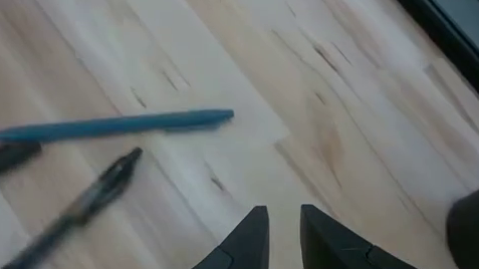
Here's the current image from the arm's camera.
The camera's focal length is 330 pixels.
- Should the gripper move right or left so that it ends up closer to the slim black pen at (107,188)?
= left
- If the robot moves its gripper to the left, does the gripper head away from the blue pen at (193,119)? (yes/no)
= no
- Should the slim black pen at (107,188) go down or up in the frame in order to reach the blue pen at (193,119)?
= up
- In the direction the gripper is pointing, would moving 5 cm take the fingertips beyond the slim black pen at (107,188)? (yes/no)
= no
